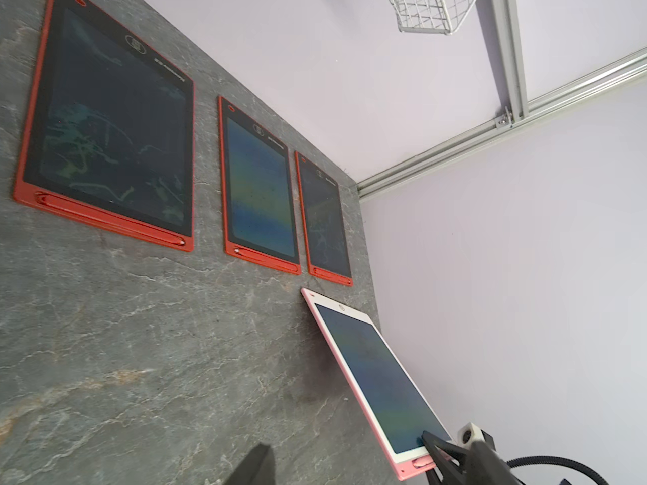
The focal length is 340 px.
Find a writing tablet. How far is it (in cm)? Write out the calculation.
Position in the image: (326, 248)
Endpoints: (313, 163), (331, 281)
Span in the image = √((331 - 313)² + (281 - 163)²) = 119 px
Real span ≈ 22.3 cm
Distance = focal length · real span / span in the image = 340 · 22.3 / 119 = 63.7 cm
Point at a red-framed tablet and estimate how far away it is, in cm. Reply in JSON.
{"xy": [105, 166], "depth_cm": 30.7}
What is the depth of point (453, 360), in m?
0.740
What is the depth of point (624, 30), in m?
0.595
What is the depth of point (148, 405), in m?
0.288
